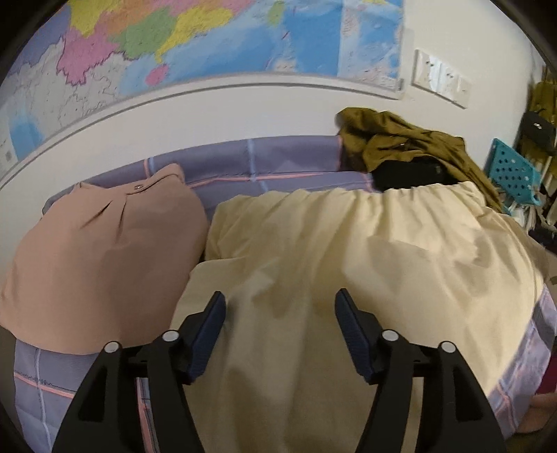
What distance is the point at [309, 142] from the camera at? -> 35.1 centimeters.
What distance is the point at [275, 63] from the camera at? -> 25.2 centimeters.
What distance is the point at [297, 60] from the camera at? -> 25.4 centimeters.
What distance is the point at [227, 153] from the camera at? -> 32.7 centimeters.
What distance is the point at [137, 350] from the camera at? -> 6.9 centimeters.
What distance is the point at [124, 383] from the camera at? -> 4.9 centimeters.
